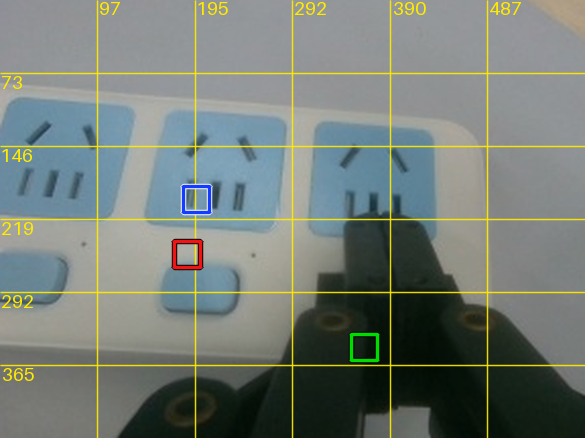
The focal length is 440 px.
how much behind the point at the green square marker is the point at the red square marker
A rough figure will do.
2 inches.
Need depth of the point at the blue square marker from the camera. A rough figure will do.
5 inches.
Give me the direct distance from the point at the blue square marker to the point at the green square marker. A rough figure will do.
3 inches.
